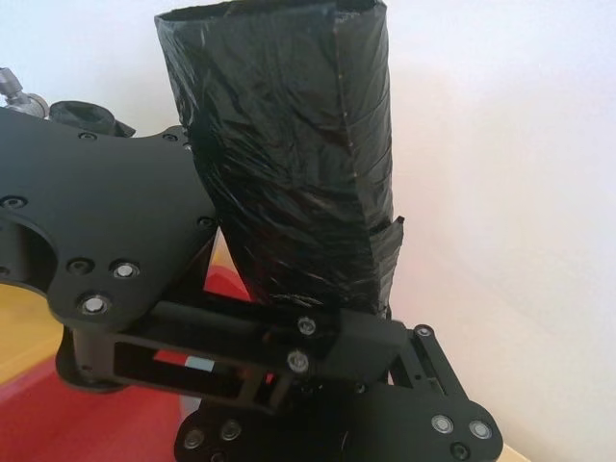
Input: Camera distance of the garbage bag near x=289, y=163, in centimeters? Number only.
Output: 7.6
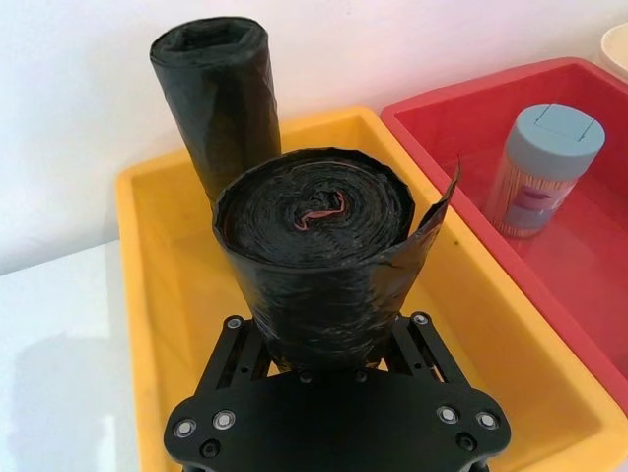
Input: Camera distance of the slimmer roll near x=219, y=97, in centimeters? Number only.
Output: 15.5
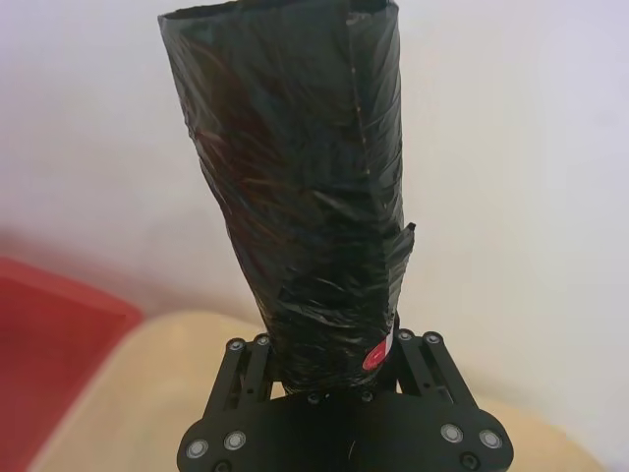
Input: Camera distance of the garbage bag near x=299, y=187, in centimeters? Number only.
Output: 7.7
